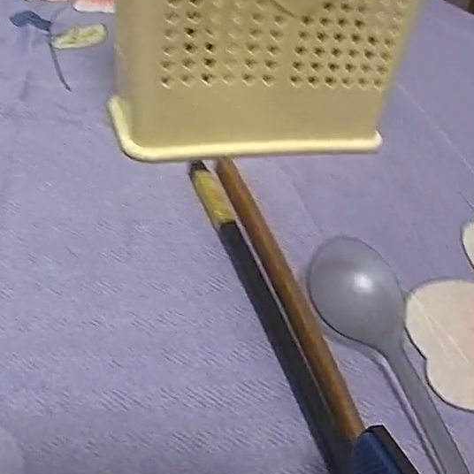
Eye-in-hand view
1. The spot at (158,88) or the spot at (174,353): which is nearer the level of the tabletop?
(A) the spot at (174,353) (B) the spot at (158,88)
A
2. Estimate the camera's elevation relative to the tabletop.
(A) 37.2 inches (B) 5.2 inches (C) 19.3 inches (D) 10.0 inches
B
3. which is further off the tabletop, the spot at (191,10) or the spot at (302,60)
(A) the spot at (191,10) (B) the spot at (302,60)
A
